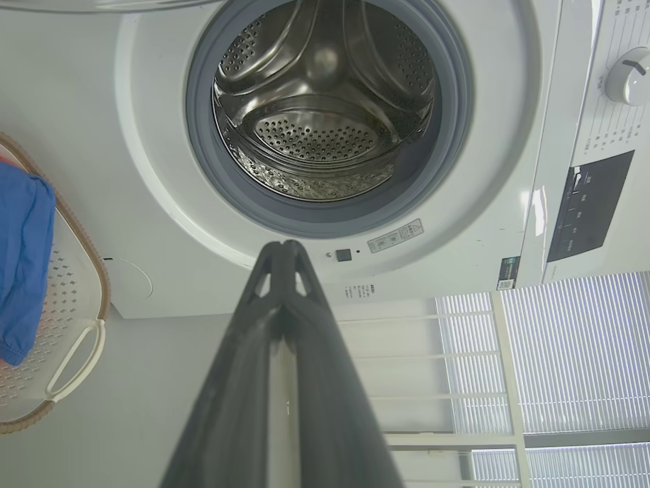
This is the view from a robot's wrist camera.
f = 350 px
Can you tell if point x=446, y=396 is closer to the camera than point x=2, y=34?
No.

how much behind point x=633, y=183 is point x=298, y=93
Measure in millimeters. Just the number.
281

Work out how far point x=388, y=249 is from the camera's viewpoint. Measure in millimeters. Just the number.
548

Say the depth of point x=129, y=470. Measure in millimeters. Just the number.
679

